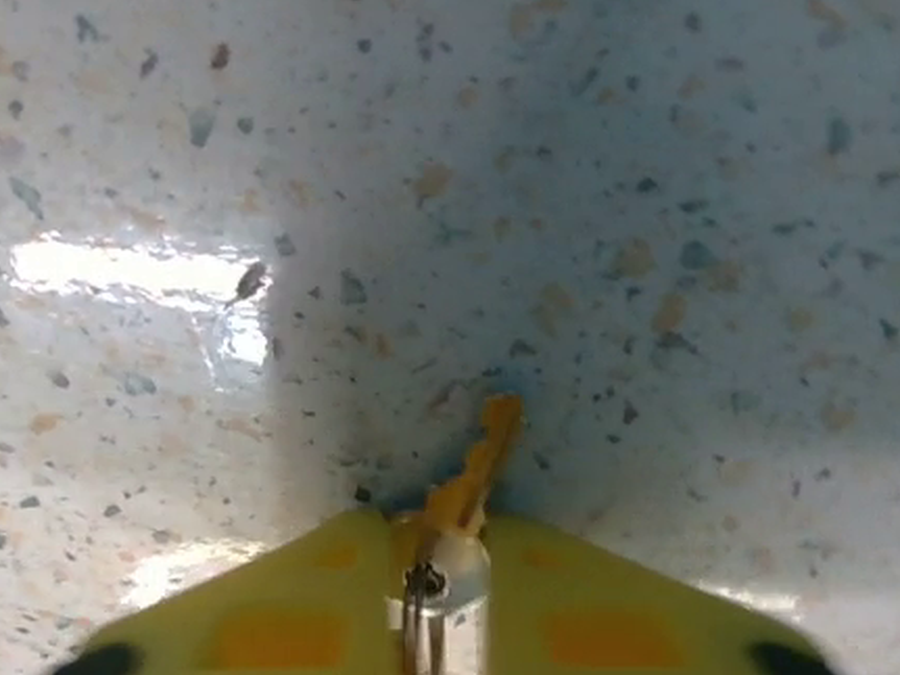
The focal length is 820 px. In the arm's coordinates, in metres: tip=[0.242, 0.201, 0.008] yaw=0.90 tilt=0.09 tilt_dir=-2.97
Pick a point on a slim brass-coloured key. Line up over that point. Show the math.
Slim brass-coloured key: at (477, 464)
Where the gripper would land: (439, 548)
Error right in the picture ≈ 0.004 m
Error up in the picture ≈ 0.013 m
Picture right, in the arm's axes = (cos(yaw), sin(yaw)) = (cos(0.90), sin(0.90)) = (0.622, 0.783)
Picture up, in the arm's axes = (-sin(yaw), cos(yaw)) = (-0.783, 0.622)
Move = error right · picture right + error up · picture up = 0.004 · (0.622, 0.783) + 0.013 · (-0.783, 0.622) = (-0.008, 0.011) m
New position = tip + move = (0.242, 0.201) + (-0.008, 0.011) = (0.234, 0.212) m
Distance to move = √((-0.008)² + 0.011²) = 0.014 m
Lined up to begin with (within 0.02 m)? 0.014 < 0.02, so yes
